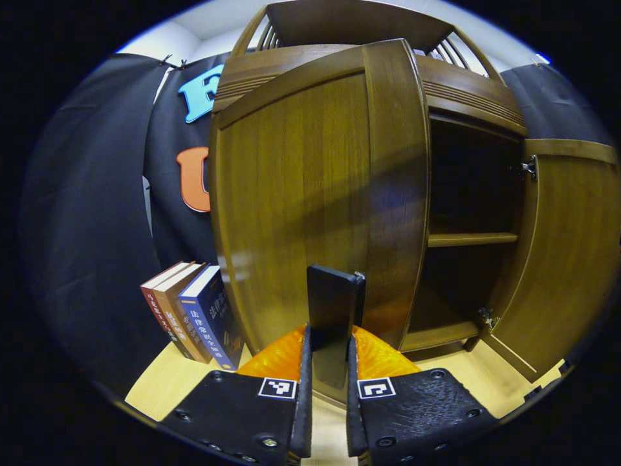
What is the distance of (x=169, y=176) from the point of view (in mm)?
620

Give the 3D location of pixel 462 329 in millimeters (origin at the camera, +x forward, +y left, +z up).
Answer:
(350, -362, -269)

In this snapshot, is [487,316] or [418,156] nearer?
[418,156]

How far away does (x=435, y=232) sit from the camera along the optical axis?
299mm

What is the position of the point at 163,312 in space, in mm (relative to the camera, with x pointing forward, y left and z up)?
(325, 316, -184)

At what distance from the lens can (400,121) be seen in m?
0.104

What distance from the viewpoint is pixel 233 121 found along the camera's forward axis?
195 mm

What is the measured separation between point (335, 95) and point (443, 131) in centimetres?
28.3

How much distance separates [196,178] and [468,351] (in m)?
1.061

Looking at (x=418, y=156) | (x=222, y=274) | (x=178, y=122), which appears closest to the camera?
(x=418, y=156)

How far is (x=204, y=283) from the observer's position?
1.183 feet

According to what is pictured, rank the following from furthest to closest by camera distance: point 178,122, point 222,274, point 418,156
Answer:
point 178,122 → point 222,274 → point 418,156

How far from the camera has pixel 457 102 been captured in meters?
0.187

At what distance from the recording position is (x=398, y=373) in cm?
6.4

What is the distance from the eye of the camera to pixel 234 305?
0.308 meters

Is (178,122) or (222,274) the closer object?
(222,274)

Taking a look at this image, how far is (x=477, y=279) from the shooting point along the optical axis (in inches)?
15.15

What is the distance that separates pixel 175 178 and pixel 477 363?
1.163 m

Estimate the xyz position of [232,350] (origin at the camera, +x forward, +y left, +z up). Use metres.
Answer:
(0.409, 0.202, -0.324)

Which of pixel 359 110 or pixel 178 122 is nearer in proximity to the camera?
pixel 359 110

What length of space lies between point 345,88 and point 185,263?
1.727 feet

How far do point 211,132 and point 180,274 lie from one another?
0.340 metres

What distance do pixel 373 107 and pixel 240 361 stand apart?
62.2cm
